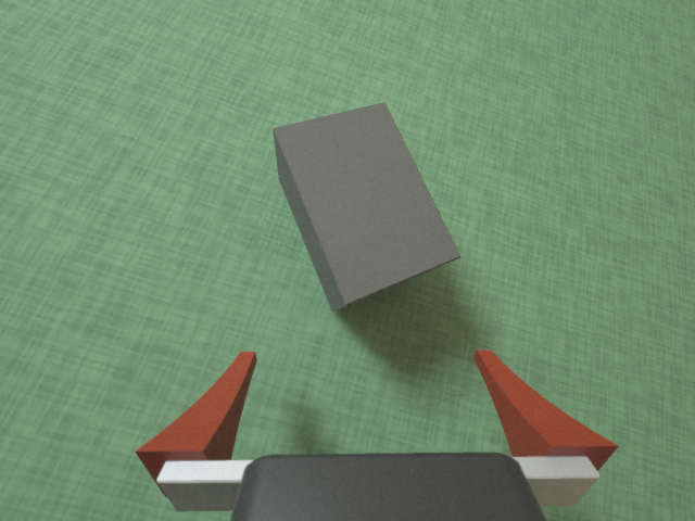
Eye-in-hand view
**Question:** Nearer to camera: the box at (359, 203), or point (234, 125)? Reply in plain English.
**Answer:** The box at (359, 203) and point (234, 125) differ in depth, and the closer of them is the box at (359, 203).

**Question:** Nearer to camera: point (237, 226), or point (267, 505)? Reply in plain English.
**Answer:** Point (237, 226) and point (267, 505) differ in depth, and the closer of them is point (267, 505).

**Question:** Nearer to camera: point (317, 90), or point (648, 144)? Reply in plain English.
**Answer:** Point (317, 90) and point (648, 144) differ in depth, and the closer of them is point (317, 90).

**Question:** Nearer to camera: point (662, 145), or point (563, 268)? Reply in plain English.
**Answer:** Point (662, 145) and point (563, 268) differ in depth, and the closer of them is point (563, 268).

**Question:** Point (662, 145) is how far from the box at (359, 203) (millimetres)? Reply in plain English.
**Answer:** The distance separating the box at (359, 203) and point (662, 145) is roughly 328 mm.

